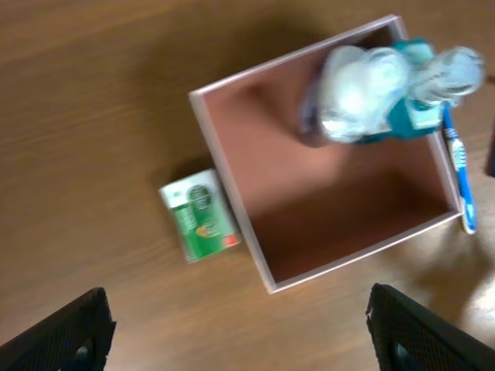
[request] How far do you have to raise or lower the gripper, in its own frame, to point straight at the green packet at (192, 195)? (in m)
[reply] down: 0.091 meters
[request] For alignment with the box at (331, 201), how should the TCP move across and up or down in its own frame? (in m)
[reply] right: 0.100 meters, down: 0.115 meters
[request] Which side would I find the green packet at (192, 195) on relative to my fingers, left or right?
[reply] left
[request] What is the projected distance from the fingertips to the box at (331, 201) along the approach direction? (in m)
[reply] 0.272 meters
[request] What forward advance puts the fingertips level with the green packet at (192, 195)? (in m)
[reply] 0.242 meters
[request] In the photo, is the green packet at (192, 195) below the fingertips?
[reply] no
